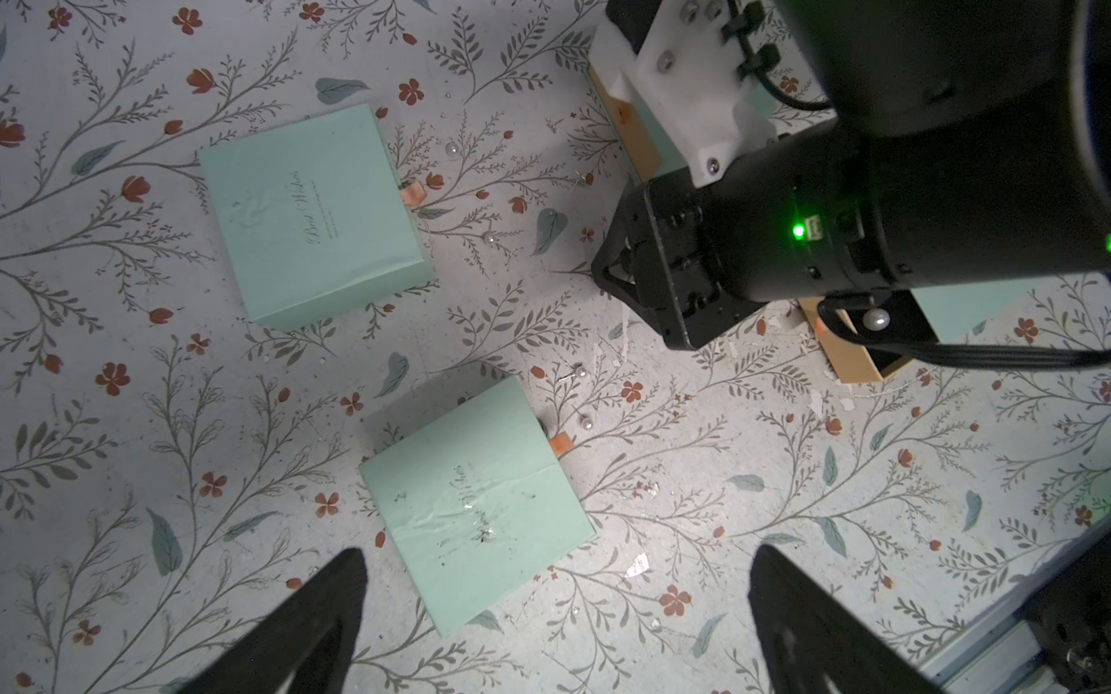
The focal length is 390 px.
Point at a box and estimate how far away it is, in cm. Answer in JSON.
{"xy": [318, 227], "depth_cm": 20.6}
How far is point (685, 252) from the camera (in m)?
0.155
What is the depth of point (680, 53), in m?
0.150
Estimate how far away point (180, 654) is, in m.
0.206
